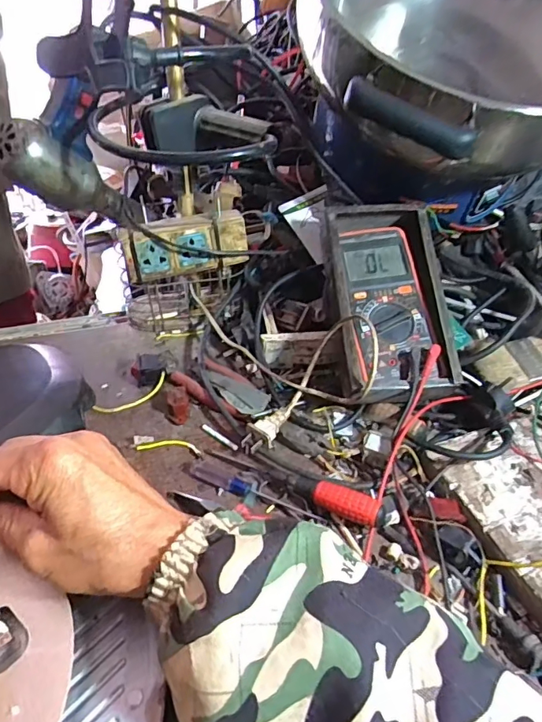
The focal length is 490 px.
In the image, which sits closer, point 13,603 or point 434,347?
point 13,603

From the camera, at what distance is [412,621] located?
0.239 meters

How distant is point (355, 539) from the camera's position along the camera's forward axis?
400 mm

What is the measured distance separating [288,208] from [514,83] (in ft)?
1.042

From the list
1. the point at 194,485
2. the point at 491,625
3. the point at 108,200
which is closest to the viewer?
the point at 491,625

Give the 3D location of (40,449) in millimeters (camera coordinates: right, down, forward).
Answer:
(-121, 47, 258)

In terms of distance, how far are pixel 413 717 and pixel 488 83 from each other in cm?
68.2

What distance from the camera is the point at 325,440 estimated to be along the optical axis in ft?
1.555

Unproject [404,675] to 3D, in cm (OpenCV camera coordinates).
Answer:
(6.3, 14.8, 22.8)

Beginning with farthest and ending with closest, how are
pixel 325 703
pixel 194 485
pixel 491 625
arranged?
pixel 194 485, pixel 491 625, pixel 325 703

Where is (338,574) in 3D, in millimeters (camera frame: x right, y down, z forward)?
(34, 107, 245)

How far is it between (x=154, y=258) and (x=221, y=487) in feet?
0.844

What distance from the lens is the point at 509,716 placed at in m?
0.220

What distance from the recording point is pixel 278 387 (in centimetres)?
52.9

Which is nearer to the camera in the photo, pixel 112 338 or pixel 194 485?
pixel 194 485

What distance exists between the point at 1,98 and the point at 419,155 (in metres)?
0.620

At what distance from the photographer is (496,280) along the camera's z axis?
1.986 ft

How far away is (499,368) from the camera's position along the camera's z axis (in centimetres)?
53.1

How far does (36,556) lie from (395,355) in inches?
13.88

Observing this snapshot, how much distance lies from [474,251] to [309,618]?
1.989 ft

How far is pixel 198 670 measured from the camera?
0.217 m

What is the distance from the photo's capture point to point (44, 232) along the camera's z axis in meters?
2.408

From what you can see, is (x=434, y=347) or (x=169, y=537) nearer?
(x=169, y=537)
